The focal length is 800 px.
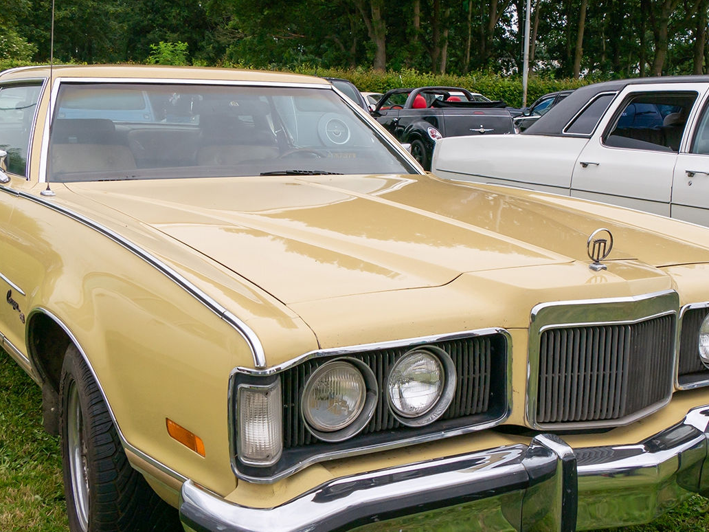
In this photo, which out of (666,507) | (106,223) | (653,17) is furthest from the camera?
(653,17)

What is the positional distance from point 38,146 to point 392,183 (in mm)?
1381

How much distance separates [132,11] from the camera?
2053 inches

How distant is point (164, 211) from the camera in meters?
2.57

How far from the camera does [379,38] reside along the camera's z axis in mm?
32472

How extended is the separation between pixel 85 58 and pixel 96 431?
5313cm

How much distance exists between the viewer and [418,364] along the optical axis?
1847 mm

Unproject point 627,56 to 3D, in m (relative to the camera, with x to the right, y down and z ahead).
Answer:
(14.13, -10.81, 41.48)

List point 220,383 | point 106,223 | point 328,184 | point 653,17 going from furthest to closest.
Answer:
point 653,17 → point 328,184 → point 106,223 → point 220,383

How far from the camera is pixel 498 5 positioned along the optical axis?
38.3 m

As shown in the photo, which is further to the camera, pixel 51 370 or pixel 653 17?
pixel 653 17

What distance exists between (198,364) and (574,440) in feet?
3.09

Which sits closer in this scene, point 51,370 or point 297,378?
point 297,378

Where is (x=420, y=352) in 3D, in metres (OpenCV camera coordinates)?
(0.15, 0.20, 1.84)

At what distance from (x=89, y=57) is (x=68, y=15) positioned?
4.81m

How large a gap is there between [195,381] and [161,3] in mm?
54215

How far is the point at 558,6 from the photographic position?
4109 centimetres

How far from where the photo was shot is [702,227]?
305 centimetres

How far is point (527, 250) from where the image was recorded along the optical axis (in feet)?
7.39

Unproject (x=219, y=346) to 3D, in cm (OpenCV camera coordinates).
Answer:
(-28, 17, 170)

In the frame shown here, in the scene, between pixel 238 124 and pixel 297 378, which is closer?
pixel 297 378

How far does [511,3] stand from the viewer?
3968 cm

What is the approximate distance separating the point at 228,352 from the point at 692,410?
127cm
